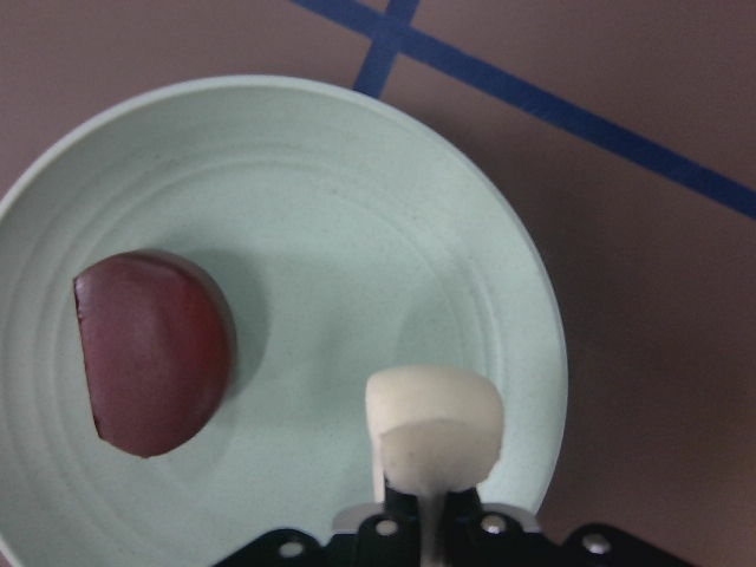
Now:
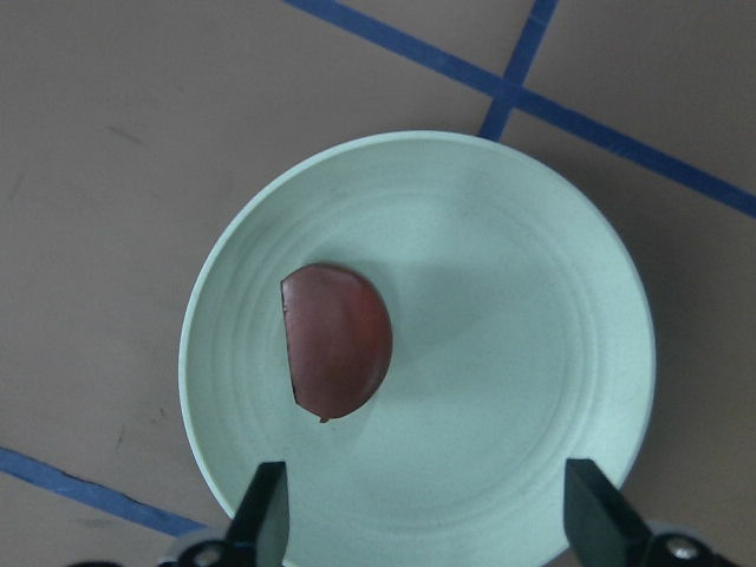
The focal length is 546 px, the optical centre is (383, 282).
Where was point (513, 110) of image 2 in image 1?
[398, 56]
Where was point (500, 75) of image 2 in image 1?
[381, 9]
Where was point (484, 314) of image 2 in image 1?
[362, 318]
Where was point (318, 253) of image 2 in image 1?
[145, 238]
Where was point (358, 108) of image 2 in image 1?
[196, 52]
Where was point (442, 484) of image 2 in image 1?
[309, 528]
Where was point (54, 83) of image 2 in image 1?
out of view
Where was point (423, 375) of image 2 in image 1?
[284, 392]
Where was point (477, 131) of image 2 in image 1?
[351, 83]
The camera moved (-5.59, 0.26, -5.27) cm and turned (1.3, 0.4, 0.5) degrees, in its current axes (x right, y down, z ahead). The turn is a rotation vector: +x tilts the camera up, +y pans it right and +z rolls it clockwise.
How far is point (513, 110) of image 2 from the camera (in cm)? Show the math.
Match in image 1: (398, 56)
Lens distortion: small
With the camera's turn undone = (398, 56) rotated by (-1.3, -0.4, -0.5) degrees = (392, 70)
Shift in x = 392 - 513 = -121 px
Pixels from centre = 392 - 383 = 9 px
Depth = (focal length × move right - pixels from centre × move ahead) / shift = (546 × (-5.59) - 9 × (-5.27)) / (-121) = (-3052.14 - (-47.43)) / (-121) = -3004.71 / (-121) = 24.8 cm
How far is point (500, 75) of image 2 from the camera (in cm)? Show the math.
Match in image 1: (381, 9)
Lens distortion: small
With the camera's turn undone = (381, 9) rotated by (-1.3, -0.4, -0.5) degrees = (375, 24)
Shift in x = 375 - 500 = -125 px
Pixels from centre = 375 - 383 = -8 px
Depth = (focal length × move right - pixels from centre × move ahead) / shift = (546 × (-5.59) - (-8) × (-5.27)) / (-125) = (-3052.14 - 42.16) / (-125) = -3094.3 / (-125) = 24.8 cm
